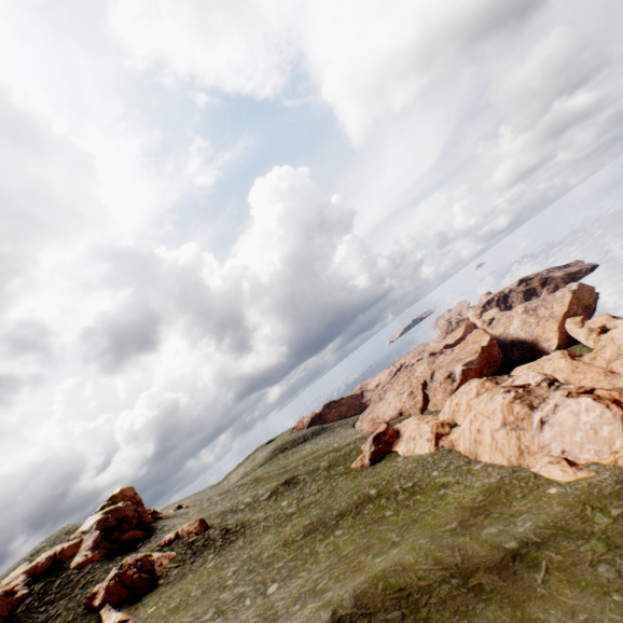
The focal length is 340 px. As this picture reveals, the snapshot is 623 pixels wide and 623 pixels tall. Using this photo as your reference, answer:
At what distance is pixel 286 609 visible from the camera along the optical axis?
70.6 feet

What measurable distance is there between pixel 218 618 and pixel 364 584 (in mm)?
13216

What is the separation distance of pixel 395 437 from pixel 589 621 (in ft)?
156

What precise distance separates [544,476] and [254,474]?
197ft

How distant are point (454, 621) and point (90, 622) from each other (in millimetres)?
35442

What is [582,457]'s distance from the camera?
91.0 feet

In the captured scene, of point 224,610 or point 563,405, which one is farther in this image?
point 563,405

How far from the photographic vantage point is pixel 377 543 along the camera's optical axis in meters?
27.3

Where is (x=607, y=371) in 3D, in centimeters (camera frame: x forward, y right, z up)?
(4408, 3874, -788)

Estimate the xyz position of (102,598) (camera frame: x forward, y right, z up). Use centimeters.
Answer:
(3518, -2017, -2793)

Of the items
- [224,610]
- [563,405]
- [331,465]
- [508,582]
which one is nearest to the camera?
[508,582]

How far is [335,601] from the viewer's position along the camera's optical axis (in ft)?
60.6

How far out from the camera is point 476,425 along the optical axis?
3791cm

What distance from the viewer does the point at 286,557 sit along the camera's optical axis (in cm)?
3222

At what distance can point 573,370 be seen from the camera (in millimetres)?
47407

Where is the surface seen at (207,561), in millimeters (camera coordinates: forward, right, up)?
(37982, -10958, -26558)

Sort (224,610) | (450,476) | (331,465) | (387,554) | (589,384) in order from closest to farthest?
(387,554)
(224,610)
(450,476)
(589,384)
(331,465)

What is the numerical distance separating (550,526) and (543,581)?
5120mm

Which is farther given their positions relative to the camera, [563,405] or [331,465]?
[331,465]

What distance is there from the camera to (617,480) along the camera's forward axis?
22902 millimetres

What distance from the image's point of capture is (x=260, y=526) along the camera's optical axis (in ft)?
138

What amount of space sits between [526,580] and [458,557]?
12.7ft
